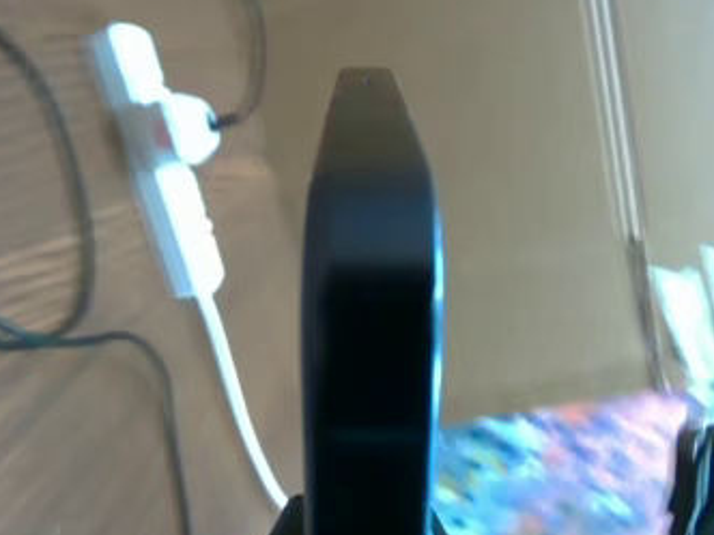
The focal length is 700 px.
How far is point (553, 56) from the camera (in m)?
0.85
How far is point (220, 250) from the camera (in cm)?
66.9
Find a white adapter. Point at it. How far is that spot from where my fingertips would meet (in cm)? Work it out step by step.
Where the fingertips would meet: at (365, 531), depth ≈ 9.5 cm
White adapter: at (170, 140), depth ≈ 49.7 cm
Ahead = object depth − fingertip depth = 49.7 − 9.5 = 40.2 cm
Right of the fingertips ≈ -14.2 cm
Down from the fingertips ≈ -13.6 cm
Total distance = √(ahead² + right² + down²) = √(40.2² + (-14.2)² + (-13.6)²) = 44.8 cm
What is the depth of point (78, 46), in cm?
47.9
